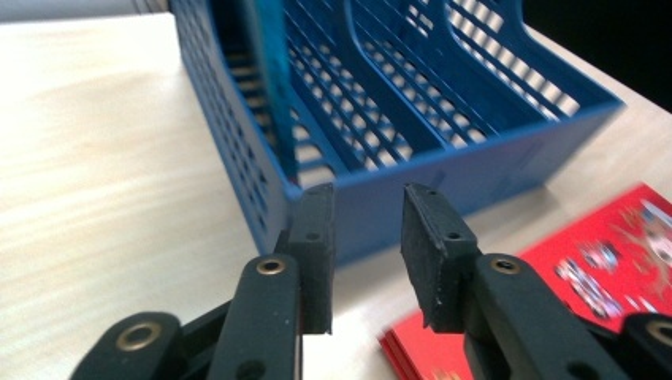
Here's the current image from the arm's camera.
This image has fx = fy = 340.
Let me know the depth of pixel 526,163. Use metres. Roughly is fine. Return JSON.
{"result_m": 0.23}
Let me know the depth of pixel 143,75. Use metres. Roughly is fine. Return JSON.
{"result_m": 0.29}
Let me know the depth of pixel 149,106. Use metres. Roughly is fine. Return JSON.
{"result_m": 0.27}
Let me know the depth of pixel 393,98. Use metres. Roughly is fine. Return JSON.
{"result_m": 0.19}
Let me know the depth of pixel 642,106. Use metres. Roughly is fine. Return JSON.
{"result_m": 0.44}
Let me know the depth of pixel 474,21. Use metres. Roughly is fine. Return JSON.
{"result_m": 0.32}
